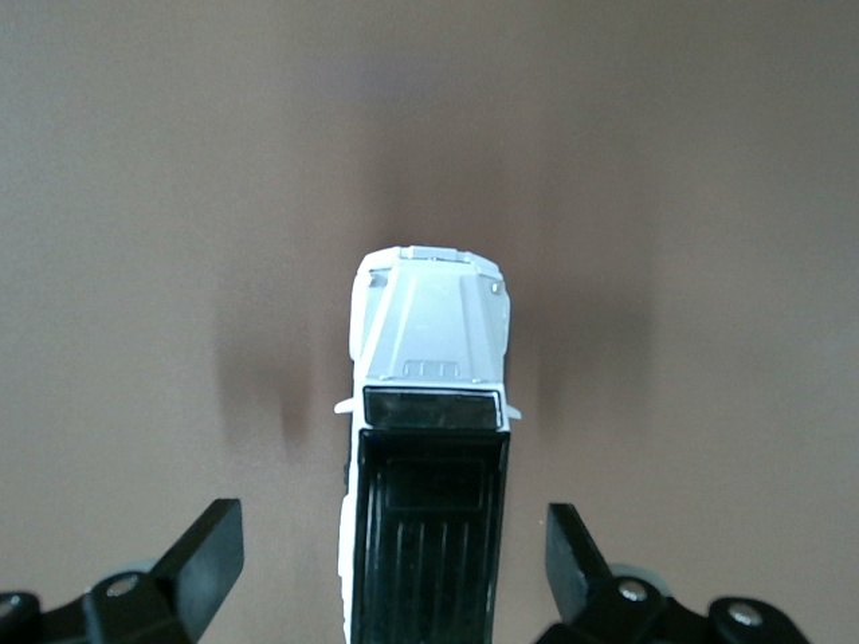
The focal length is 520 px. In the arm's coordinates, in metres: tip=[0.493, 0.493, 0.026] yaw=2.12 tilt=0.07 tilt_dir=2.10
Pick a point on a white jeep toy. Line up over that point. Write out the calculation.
White jeep toy: at (427, 470)
Where the gripper would land: (398, 513)
Gap right in the picture ≈ 0.008 m
Gap up in the picture ≈ 0.022 m
Picture right, in the arm's axes = (cos(yaw), sin(yaw)) = (cos(2.12), sin(2.12)) = (-0.522, 0.853)
Picture up, in the arm's axes = (-sin(yaw), cos(yaw)) = (-0.853, -0.522)
Move = gap right × picture right + gap up × picture up = 0.008 × (-0.522, 0.853) + 0.022 × (-0.853, -0.522) = (-0.023, -0.005) m
Target = tip + move = (0.493, 0.493) + (-0.023, -0.005) = (0.470, 0.488) m
Length of the move = √((-0.023)² + (-0.005)²) = 0.024 m
Lined up already (within 0.02 m)? 0.024 ≥ 0.02, so no
